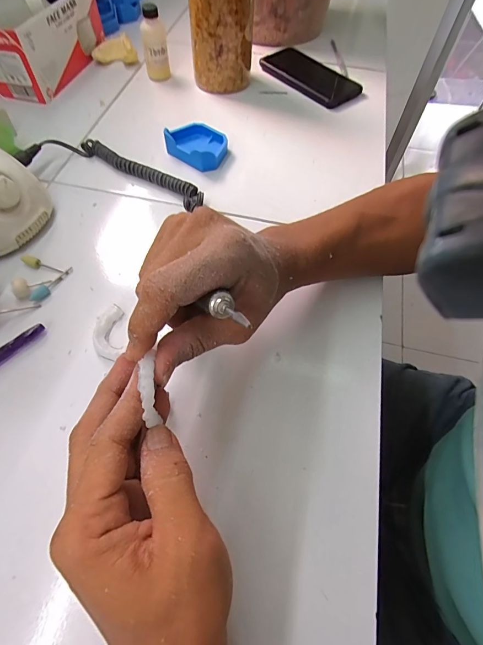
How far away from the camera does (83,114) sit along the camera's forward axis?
1.646 ft

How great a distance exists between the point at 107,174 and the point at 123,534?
0.406m

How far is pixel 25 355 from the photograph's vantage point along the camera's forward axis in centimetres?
29.3

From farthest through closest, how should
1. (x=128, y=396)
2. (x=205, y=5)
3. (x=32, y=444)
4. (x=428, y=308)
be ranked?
1. (x=428, y=308)
2. (x=205, y=5)
3. (x=32, y=444)
4. (x=128, y=396)

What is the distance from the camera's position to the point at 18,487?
9.79 inches

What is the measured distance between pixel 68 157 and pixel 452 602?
62.7 centimetres

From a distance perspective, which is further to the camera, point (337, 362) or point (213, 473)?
point (337, 362)

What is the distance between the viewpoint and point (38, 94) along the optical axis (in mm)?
490

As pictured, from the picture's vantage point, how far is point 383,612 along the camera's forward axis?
0.442 metres

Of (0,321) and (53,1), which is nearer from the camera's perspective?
(0,321)

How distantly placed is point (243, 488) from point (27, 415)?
0.601ft

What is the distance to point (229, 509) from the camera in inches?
9.65

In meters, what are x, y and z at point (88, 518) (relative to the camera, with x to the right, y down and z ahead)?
(-0.071, 0.091, 0.156)

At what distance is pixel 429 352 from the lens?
4.018 feet

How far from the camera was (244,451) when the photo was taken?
26.5 centimetres

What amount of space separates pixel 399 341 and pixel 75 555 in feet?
4.139

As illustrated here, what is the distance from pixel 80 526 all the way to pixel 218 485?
0.117 m

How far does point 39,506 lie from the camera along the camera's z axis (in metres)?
0.243

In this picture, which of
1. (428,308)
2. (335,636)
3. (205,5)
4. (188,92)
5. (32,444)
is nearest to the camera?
(335,636)

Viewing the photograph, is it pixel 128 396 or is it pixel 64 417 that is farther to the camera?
pixel 64 417

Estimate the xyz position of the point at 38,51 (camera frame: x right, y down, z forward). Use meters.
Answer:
(-0.275, -0.367, 0.463)

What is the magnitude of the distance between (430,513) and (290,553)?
22.2 cm

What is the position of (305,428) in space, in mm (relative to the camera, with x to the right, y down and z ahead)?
(52, 86, 275)
